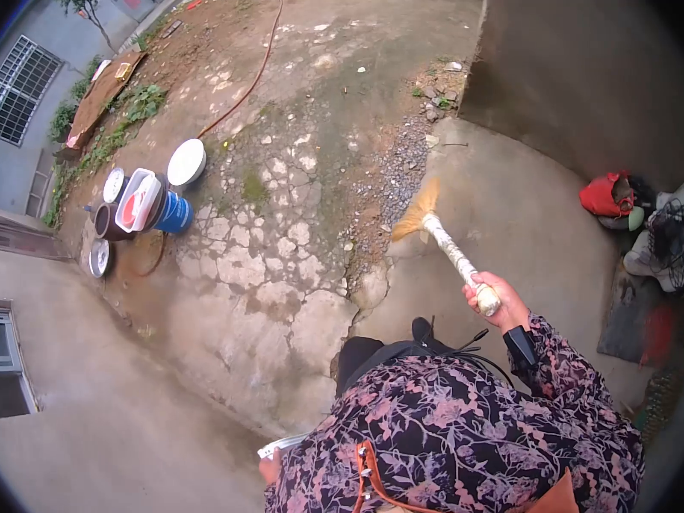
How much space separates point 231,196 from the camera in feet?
5.329

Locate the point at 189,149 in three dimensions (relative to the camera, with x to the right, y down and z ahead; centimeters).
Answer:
(-113.5, -79.9, 160.0)

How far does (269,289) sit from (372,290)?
59.8 centimetres

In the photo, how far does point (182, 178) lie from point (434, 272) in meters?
1.776

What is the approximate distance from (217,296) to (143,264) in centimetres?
86.9

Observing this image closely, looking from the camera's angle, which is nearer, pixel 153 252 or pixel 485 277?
pixel 485 277

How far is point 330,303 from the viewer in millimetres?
1416

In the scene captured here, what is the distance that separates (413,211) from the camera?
1.006m

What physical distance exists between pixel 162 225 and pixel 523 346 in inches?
74.72

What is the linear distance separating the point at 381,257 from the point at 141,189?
1525 mm

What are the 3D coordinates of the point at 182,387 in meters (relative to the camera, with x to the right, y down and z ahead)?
(-1.062, 0.876, 1.358)

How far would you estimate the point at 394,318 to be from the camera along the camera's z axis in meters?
1.325

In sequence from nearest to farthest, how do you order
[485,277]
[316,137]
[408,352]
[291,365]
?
[485,277]
[408,352]
[291,365]
[316,137]

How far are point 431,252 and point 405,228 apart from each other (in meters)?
0.431

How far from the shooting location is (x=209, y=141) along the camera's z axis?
171.4cm

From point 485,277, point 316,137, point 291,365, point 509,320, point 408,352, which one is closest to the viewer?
point 509,320

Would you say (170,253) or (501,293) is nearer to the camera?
(501,293)

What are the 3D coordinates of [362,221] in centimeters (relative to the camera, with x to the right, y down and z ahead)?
(11.6, -19.5, 146.6)

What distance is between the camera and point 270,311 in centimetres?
146.5

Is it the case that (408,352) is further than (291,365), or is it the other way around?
(291,365)

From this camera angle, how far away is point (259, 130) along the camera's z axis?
1.669m

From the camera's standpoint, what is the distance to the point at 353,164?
58.73 inches

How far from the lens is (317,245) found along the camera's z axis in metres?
1.478
